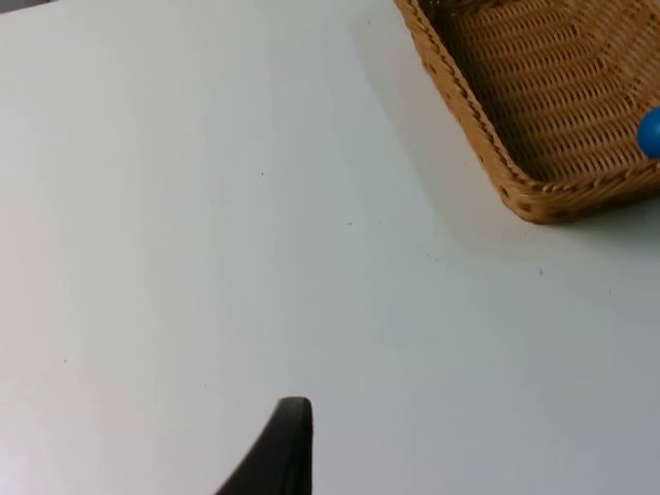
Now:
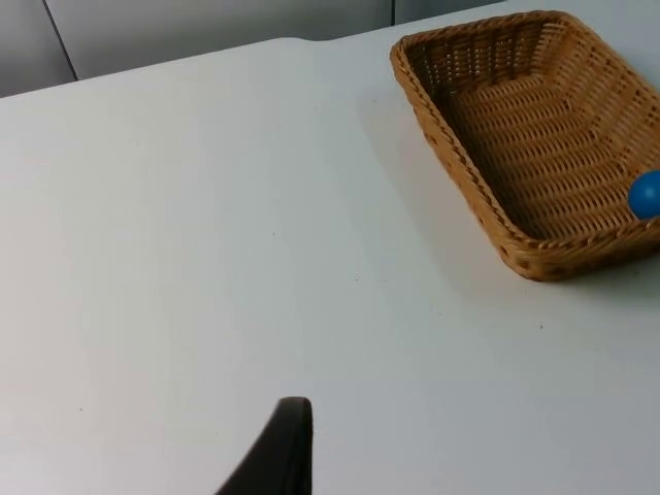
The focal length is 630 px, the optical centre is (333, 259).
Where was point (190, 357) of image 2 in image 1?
[177, 305]
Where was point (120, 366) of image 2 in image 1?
[104, 315]
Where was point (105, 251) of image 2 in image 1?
[84, 192]
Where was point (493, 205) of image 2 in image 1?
[495, 144]
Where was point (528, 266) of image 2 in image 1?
[530, 209]
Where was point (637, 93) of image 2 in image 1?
[652, 17]
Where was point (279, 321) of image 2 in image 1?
[270, 267]
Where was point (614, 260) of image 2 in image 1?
[620, 201]
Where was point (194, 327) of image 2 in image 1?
[180, 274]
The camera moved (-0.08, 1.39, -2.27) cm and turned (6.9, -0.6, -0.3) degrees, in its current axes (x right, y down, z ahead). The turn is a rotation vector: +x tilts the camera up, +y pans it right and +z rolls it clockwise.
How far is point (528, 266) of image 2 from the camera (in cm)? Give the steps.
Match in image 1: (530, 209)
Lens distortion: small
Without the rotation = (530, 209) rotated by (-6.9, 0.6, 0.3) degrees = (537, 286)
Disparity in y = 286 - 266 = 20 px
Pixels from centre = 286 - 259 = 27 px
Depth = (focal length × move down - pixels from centre × move ahead) / disparity = (630 × 1.39 - 27 × (-2.27)) / 20 = (875.7 - (-61.29)) / 20 = 936.99 / 20 = 46.8 cm
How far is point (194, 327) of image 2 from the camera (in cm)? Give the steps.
Match in image 1: (180, 274)
Lens distortion: small
Without the rotation = (180, 274) rotated by (-6.9, 0.6, 0.3) degrees = (185, 350)
Disparity in y = 350 - 327 = 23 px
Pixels from centre = 350 - 259 = 91 px
Depth = (focal length × move down - pixels from centre × move ahead) / disparity = (630 × 1.39 - 91 × (-2.27)) / 23 = (875.7 - (-206.57)) / 23 = 1082.27 / 23 = 47.1 cm
